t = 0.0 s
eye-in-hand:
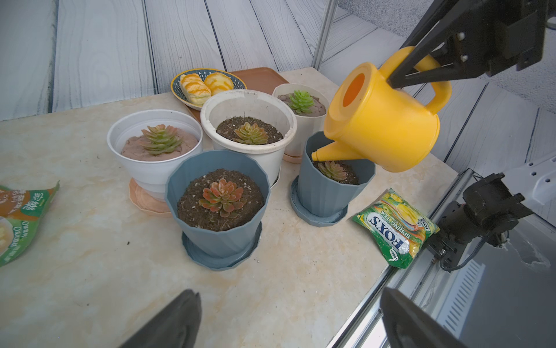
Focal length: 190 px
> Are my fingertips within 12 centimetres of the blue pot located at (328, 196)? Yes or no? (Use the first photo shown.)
no
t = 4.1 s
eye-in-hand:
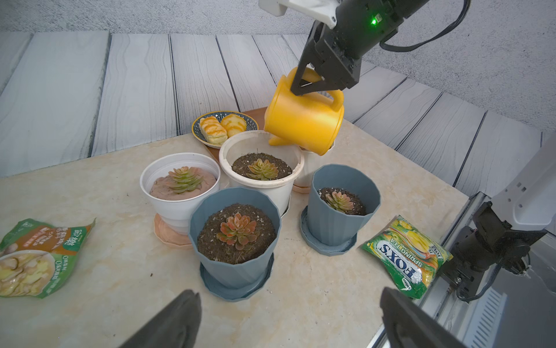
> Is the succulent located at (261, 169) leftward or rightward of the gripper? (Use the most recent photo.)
left
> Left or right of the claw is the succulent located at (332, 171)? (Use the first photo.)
right
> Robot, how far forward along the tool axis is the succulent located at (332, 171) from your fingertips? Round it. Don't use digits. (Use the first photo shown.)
twenty-eight centimetres
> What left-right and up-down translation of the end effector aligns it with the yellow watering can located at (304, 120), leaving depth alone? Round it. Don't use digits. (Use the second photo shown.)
three centimetres to the right; three centimetres up
